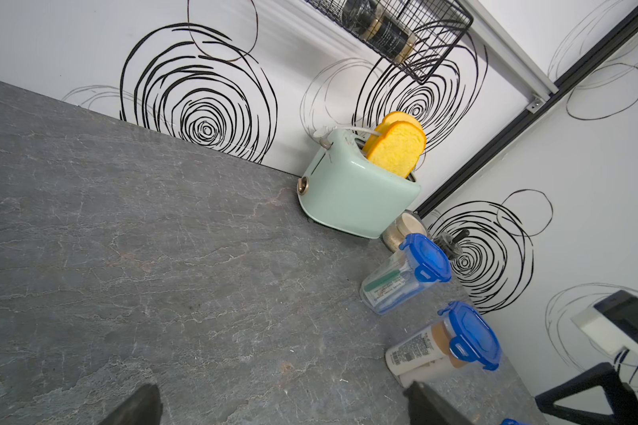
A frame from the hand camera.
How far must the arm move sideways so the gripper is aligned with the lid at (473, 345)?
[A] right: 25 cm
[B] left: 25 cm
A
Along the tool's pointing axis, how far past the tip is the lid at (473, 345)?
[A] 19 cm
[B] 42 cm
A
